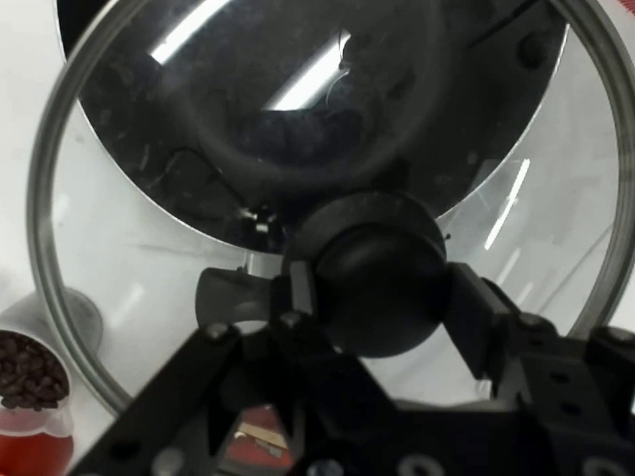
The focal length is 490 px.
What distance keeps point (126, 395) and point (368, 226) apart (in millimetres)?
134

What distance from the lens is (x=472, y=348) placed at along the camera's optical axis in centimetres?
15.0

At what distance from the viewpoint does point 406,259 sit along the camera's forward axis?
15.7 cm

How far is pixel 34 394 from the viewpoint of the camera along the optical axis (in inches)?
13.68

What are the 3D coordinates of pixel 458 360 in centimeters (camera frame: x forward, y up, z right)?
(42.5, -10.6, 12.1)

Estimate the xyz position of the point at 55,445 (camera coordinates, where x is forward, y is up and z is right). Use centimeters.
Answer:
(38.7, -17.2, -21.6)

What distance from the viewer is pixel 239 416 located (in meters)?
0.117

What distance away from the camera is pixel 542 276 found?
0.402m

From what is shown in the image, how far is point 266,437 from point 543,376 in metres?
0.352

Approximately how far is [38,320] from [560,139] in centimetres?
40.1

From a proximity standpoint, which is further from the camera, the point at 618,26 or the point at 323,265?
the point at 618,26

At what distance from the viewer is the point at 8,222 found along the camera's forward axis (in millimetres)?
360

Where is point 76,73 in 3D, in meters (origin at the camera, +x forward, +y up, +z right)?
(0.180, 0.063, -0.092)

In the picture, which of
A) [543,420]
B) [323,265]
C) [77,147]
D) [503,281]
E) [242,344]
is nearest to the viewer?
[543,420]

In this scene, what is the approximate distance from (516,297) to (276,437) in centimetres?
23.1

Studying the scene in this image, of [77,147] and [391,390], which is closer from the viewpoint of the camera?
[77,147]

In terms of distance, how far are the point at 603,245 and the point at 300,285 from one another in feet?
1.093

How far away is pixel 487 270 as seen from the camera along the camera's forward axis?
1.309 feet

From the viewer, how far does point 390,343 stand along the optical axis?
0.164 m

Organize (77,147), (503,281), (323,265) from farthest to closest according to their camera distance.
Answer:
(503,281) > (77,147) > (323,265)

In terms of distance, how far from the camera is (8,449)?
1.156ft

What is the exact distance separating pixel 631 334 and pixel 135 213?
325 mm
